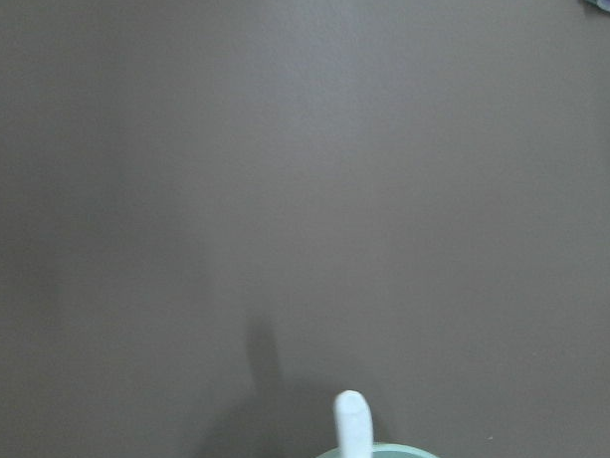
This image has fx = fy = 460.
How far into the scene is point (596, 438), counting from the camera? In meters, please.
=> 0.334
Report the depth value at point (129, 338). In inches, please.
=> 10.0
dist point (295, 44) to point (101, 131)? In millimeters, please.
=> 136
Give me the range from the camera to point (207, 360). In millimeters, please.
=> 263
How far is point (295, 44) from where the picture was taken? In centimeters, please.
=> 30.8
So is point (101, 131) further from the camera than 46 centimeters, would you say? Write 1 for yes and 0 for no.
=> 0
